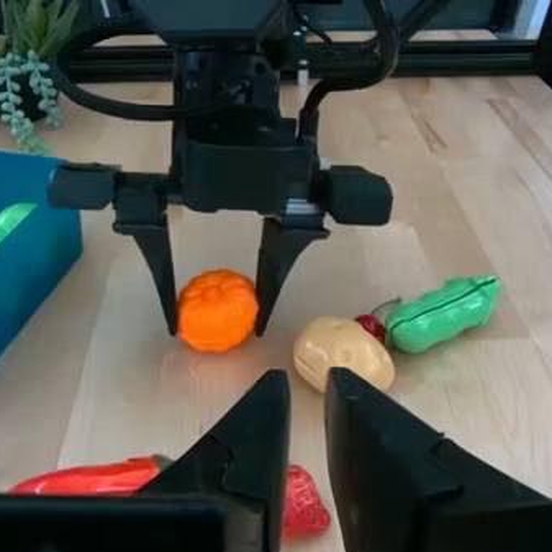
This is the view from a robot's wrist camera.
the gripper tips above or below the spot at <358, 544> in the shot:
Above.
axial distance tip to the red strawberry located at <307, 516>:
9.1 cm.
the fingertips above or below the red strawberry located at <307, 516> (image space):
Above.
